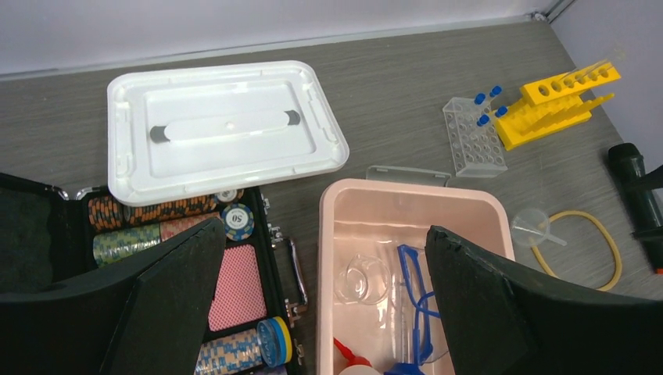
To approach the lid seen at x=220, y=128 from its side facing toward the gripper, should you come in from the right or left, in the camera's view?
right

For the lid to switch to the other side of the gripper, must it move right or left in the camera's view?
right

